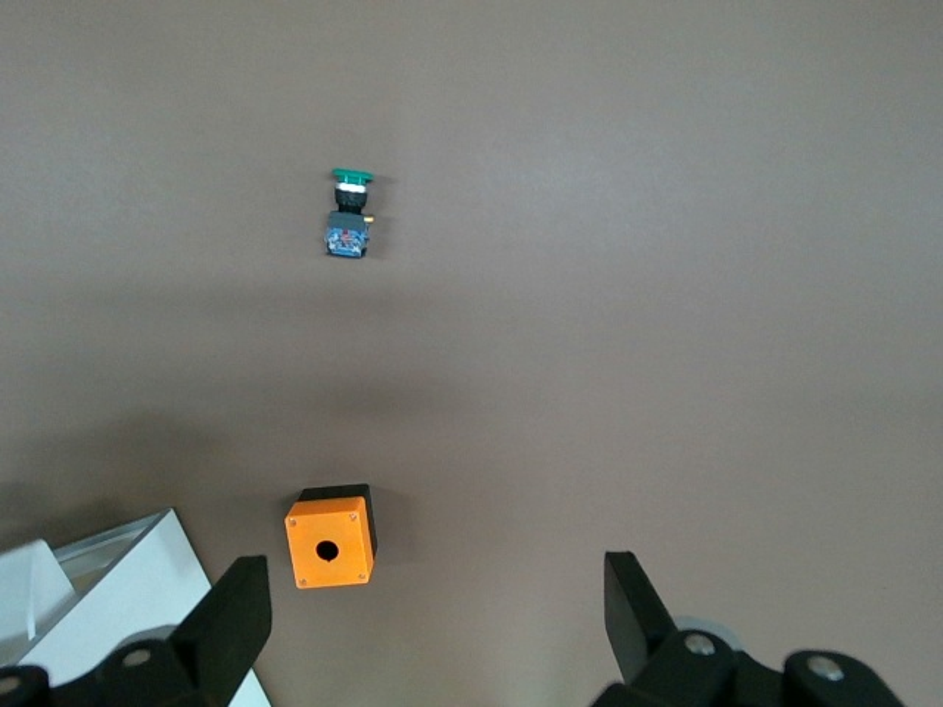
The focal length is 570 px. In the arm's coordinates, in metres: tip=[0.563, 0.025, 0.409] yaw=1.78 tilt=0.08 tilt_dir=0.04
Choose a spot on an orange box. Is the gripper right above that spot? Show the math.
Orange box: at (329, 523)
Where the gripper would land: (465, 335)
Error right in the image ~ -0.132 m
Error up in the image ~ -0.172 m
Image right, in the arm's axes = (cos(yaw), sin(yaw)) = (cos(1.78), sin(1.78)) = (-0.208, 0.978)
Image up, in the arm's axes = (-sin(yaw), cos(yaw)) = (-0.978, -0.208)
Move = error right * image right + error up * image up = -0.132 * (-0.208, 0.978) + (-0.172) * (-0.978, -0.208) = (0.196, -0.093) m
New position = tip + move = (0.563, 0.025) + (0.196, -0.093) = (0.759, -0.068) m
Length of the move = sqrt(0.196**2 + (-0.093)**2) = 0.217 m
Lined up (within 0.02 m)? 0.217 >= 0.02, so no
